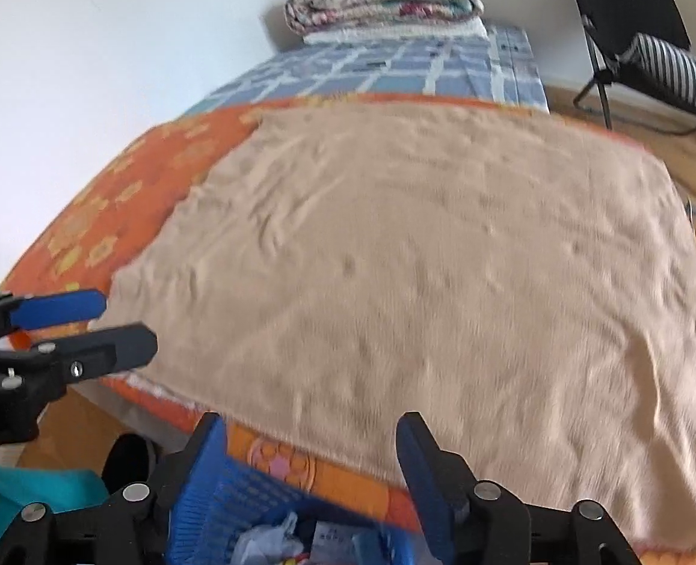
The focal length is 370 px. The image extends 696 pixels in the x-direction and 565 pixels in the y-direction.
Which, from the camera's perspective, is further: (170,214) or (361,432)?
(170,214)

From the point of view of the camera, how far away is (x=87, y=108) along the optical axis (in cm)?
70.0

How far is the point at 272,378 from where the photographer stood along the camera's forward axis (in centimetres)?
26.9

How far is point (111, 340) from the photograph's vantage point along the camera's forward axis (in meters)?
0.12

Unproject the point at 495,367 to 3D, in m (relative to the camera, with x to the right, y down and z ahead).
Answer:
(0.105, 0.057, 0.241)

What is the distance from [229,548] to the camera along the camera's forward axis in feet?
1.16

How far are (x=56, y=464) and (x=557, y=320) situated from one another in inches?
36.99

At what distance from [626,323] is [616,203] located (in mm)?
175

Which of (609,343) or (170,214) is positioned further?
(170,214)

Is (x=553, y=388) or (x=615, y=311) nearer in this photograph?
(x=553, y=388)

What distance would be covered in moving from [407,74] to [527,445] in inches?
32.97

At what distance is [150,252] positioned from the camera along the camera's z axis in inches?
16.37

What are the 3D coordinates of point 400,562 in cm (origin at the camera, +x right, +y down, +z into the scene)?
(4.4, 20.2, 21.2)

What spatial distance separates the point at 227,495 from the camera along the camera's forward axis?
13.34 inches

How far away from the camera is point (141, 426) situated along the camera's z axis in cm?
60.1

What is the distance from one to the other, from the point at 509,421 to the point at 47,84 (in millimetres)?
1059

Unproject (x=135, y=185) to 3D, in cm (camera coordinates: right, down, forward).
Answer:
(-39.9, -19.8, 61.1)

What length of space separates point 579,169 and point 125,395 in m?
0.56

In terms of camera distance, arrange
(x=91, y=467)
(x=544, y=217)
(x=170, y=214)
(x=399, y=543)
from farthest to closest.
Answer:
(x=91, y=467)
(x=170, y=214)
(x=544, y=217)
(x=399, y=543)

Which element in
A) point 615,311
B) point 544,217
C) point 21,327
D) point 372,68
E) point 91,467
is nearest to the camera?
point 21,327

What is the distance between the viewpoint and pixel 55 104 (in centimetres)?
61.0

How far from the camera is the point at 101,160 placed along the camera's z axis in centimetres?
78.0

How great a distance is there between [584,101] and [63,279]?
182.9 cm
